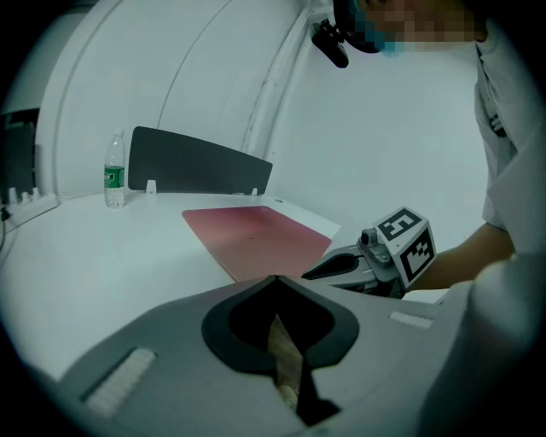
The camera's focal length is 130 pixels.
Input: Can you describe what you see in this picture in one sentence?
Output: A person beside a white table holds a gripper with black-and-white square markers, near a reddish mat, a clear plastic bottle and a dark upright panel.
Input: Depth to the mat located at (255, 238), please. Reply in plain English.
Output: The camera sees the mat located at (255, 238) at a depth of 14.4 in.
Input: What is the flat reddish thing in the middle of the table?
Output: A mat or sheet
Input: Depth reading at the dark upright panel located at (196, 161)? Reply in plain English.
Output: The depth of the dark upright panel located at (196, 161) is 19.7 in.
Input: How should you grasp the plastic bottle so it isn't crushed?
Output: Gently, around its sides
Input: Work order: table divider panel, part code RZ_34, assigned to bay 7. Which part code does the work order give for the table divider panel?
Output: The part code for the table divider panel is RZ_34.
